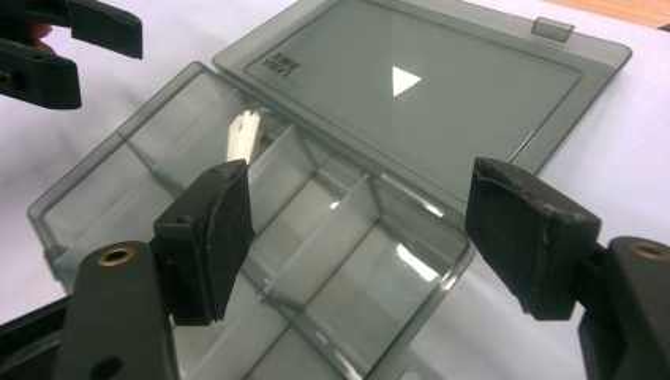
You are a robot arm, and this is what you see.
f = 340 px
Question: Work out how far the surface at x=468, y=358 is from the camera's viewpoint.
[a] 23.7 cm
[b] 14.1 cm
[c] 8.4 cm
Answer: b

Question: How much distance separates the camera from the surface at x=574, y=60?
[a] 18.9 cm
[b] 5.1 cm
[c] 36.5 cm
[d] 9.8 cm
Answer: a

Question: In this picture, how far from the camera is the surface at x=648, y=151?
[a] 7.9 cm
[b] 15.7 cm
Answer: b

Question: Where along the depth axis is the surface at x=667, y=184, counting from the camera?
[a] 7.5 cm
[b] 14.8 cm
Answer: b

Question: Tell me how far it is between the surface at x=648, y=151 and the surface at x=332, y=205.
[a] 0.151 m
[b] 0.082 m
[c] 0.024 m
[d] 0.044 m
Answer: a

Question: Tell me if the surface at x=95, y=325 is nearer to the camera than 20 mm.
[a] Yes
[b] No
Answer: b

